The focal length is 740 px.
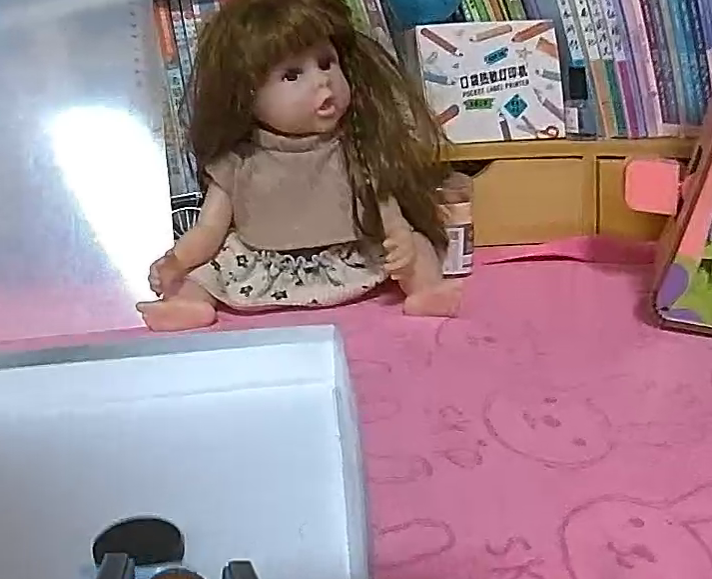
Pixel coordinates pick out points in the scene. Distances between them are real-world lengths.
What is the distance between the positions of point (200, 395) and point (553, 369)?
0.636 feet

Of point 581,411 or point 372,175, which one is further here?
point 372,175

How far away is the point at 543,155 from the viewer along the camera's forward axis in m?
0.595

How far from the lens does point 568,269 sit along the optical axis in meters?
0.573

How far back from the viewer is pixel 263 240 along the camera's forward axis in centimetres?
52.9

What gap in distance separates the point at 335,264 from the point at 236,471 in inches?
9.77

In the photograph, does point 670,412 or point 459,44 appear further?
point 459,44

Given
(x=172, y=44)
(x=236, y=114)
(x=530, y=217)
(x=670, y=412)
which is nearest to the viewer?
(x=670, y=412)

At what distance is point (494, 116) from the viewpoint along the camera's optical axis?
23.44 inches

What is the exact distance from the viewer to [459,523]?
278 millimetres

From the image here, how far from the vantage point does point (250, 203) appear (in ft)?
1.722

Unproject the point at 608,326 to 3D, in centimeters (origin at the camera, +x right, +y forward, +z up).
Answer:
(16.4, 46.2, -1.9)

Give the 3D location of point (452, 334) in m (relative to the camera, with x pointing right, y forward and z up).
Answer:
(0.060, 0.461, -0.026)

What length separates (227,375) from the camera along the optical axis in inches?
14.95

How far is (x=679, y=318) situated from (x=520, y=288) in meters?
0.127

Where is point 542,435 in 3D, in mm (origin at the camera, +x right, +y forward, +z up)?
(90, 340, -65)

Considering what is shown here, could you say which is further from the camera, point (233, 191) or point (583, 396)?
point (233, 191)

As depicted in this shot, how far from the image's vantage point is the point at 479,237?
1.998 feet

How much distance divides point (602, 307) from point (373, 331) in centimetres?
16.3

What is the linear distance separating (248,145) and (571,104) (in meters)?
0.276

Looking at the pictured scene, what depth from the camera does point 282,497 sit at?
289 millimetres

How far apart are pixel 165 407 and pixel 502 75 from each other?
1.282 ft

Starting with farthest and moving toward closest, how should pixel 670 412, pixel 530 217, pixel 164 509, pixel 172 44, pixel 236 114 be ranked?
pixel 530 217, pixel 172 44, pixel 236 114, pixel 670 412, pixel 164 509
